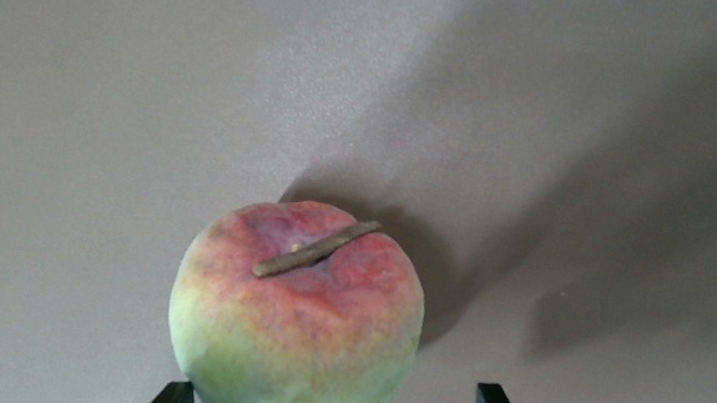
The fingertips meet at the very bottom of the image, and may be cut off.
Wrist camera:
**on the wrist cam picture how far up or down is the peach at pixel column 298, row 323 from where the fingers aim
Answer in millimetres.**
35 mm up

